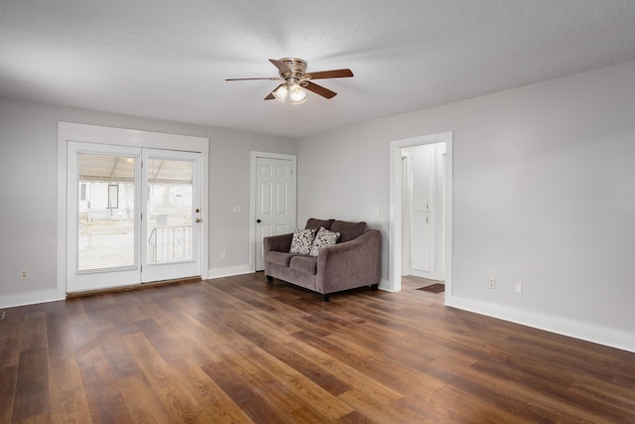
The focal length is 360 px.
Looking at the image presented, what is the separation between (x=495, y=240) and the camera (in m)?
3.84

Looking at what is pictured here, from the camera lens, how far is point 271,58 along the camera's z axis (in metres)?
2.91

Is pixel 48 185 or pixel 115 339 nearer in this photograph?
pixel 115 339

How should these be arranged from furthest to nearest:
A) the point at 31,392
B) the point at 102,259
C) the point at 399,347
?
the point at 102,259 > the point at 399,347 > the point at 31,392

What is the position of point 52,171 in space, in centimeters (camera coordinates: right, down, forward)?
(-326, -50, 440)

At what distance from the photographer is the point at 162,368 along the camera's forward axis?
262 centimetres

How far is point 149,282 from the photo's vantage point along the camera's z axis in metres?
5.16

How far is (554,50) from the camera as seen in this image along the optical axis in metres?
2.74

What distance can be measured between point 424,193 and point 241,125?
314 centimetres

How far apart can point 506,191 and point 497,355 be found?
1.72 metres

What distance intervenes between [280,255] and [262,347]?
86.9 inches

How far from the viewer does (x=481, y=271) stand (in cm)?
396

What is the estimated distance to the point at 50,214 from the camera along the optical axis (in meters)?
4.41

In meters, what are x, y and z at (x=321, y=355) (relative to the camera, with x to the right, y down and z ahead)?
(0.04, 1.15, 2.85)

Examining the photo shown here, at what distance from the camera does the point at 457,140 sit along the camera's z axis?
4164 millimetres

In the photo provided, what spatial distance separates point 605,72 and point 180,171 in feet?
16.9

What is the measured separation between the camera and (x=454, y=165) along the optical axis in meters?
4.19

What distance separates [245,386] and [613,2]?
326cm

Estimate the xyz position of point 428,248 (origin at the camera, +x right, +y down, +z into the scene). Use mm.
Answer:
(1803, 598, 5836)

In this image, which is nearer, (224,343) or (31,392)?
(31,392)

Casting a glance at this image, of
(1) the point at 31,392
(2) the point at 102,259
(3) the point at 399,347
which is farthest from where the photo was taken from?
(2) the point at 102,259

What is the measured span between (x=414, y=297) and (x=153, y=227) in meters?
3.78

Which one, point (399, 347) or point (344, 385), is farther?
point (399, 347)
